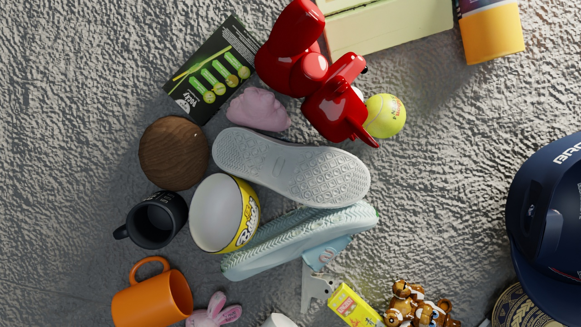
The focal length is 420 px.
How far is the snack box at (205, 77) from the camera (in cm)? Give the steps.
Opposite edges: (251, 34), (181, 108)
Physical size ≈ 15.1 cm
Size in pixels = √((251 − 181)² + (108 − 34)²) = 102 px
Depth = focal length × physical size / size in pixels = 420 × 15.1 / 102 = 62.2 cm
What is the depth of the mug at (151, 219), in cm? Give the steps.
Opposite edges: (177, 193), (135, 244)
Physical size ≈ 9.9 cm
Size in pixels = √((177 − 135)² + (244 − 193)²) = 66 px
Depth = focal length × physical size / size in pixels = 420 × 9.9 / 66 = 63.0 cm
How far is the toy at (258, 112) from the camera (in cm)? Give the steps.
Opposite edges: (226, 109), (291, 123)
Physical size ≈ 9.5 cm
Size in pixels = √((291 − 226)² + (123 − 109)²) = 66 px
Depth = focal length × physical size / size in pixels = 420 × 9.5 / 66 = 60.5 cm
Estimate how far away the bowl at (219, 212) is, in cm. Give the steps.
Opposite edges: (222, 172), (222, 253)
Physical size ≈ 12.1 cm
Size in pixels = 253 − 172 = 81 px
Depth = focal length × physical size / size in pixels = 420 × 12.1 / 81 = 62.7 cm
